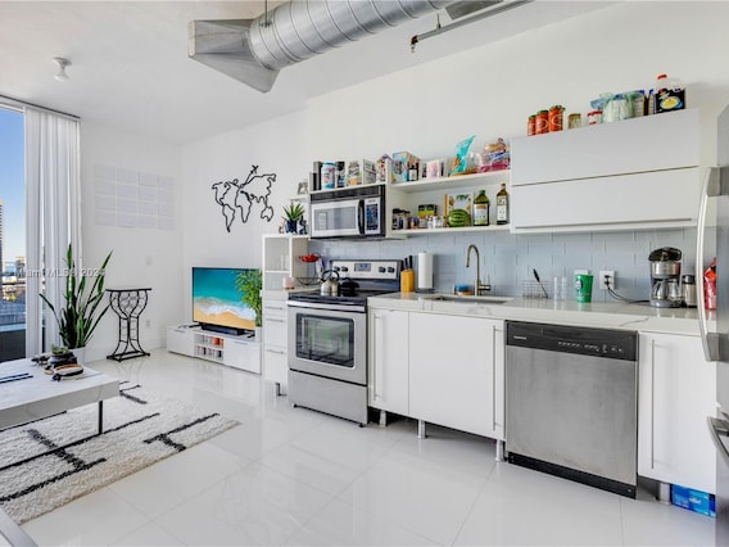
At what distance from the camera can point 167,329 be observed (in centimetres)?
513

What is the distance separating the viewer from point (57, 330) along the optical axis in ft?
13.9

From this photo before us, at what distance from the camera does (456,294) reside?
3100 mm

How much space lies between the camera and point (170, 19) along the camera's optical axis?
2619mm

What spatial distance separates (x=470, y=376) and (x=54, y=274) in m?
4.47

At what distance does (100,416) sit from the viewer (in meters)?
2.62

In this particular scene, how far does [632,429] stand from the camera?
203 centimetres

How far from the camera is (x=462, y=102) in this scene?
3125 mm

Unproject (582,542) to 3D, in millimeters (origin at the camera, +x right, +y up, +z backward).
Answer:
(941, -1166, -1740)

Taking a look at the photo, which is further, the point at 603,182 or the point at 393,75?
the point at 393,75

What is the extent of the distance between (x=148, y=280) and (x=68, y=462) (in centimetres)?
326

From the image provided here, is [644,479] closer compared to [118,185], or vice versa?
[644,479]

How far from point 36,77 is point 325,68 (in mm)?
2605

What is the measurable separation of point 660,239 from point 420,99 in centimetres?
202

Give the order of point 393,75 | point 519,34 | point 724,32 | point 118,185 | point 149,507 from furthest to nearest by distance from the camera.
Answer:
point 118,185, point 393,75, point 519,34, point 724,32, point 149,507

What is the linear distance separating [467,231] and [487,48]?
1414mm

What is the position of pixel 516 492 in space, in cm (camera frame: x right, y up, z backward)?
(80, -116, -211)

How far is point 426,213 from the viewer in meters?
3.21

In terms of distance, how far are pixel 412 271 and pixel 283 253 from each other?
1537 millimetres

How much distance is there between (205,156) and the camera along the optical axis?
524 cm

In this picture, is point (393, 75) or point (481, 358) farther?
point (393, 75)

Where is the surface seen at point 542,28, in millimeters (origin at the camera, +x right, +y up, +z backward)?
(1247, 1721, -2813)

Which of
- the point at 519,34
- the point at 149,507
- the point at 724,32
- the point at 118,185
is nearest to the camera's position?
the point at 149,507
